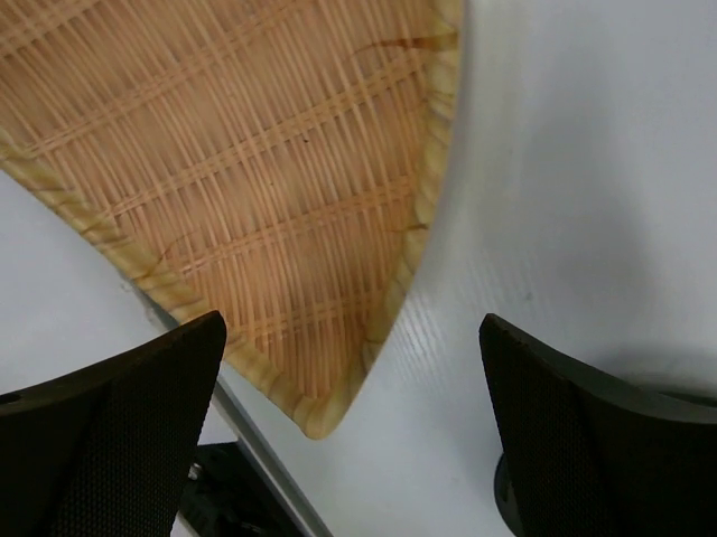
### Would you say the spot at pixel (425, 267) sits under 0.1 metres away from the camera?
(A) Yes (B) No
B

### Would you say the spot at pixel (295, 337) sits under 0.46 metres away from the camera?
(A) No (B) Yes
B

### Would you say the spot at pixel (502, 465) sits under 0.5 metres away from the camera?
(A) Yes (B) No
A

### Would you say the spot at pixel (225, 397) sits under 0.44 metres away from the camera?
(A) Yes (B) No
A

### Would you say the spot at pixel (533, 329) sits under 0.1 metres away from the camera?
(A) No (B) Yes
A

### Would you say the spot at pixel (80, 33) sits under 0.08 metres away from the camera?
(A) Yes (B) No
B

